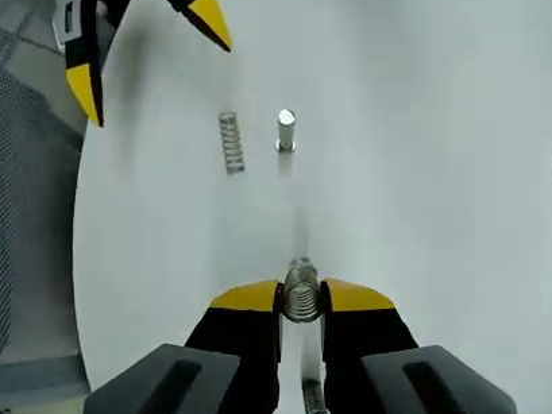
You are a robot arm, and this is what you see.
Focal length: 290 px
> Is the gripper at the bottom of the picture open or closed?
Closed around a spring
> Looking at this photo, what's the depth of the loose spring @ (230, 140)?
24.1 cm
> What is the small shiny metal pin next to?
A thin coil spring
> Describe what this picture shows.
A gripper with yellow-tipped black fingers holds a metal spring above a white tabletop with small metal parts on it, while another yellow-tipped gripper appears at the top left.
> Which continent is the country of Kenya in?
Kenya is in Africa.
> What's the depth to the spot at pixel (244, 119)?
24.7 cm
